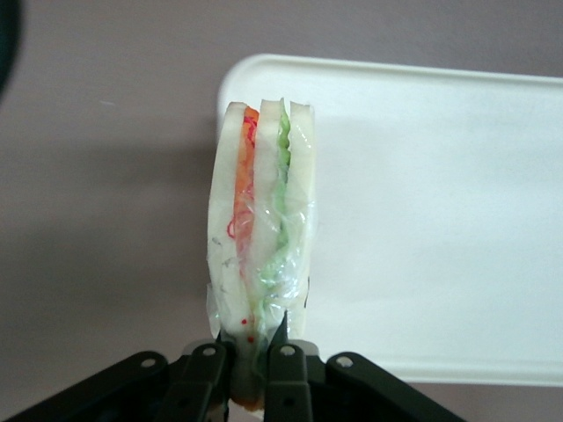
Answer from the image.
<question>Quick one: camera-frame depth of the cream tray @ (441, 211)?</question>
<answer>284 mm.</answer>
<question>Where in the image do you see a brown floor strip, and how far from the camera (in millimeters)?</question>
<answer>No brown floor strip visible.</answer>
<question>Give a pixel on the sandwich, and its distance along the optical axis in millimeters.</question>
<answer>(259, 230), 126 mm</answer>
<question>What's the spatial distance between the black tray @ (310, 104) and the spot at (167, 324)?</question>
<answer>No black tray in this image.</answer>
